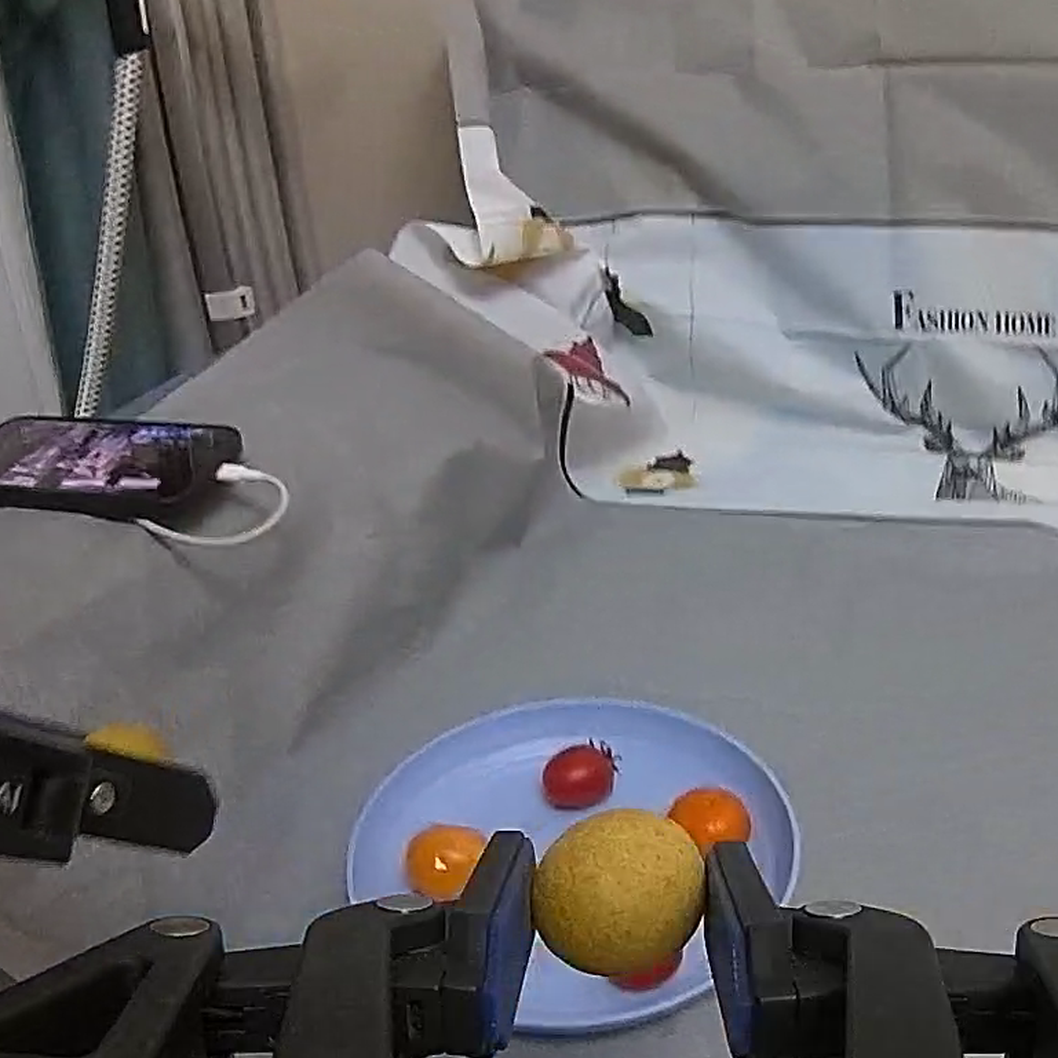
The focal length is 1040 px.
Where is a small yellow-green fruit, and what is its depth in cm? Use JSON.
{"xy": [619, 891], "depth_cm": 12.3}
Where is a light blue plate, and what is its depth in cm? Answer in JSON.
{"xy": [481, 768], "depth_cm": 51.5}
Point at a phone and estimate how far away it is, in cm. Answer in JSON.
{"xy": [37, 463], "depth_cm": 47.4}
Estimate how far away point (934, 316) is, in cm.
73.9
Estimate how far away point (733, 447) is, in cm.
81.1
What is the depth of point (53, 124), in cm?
89.4
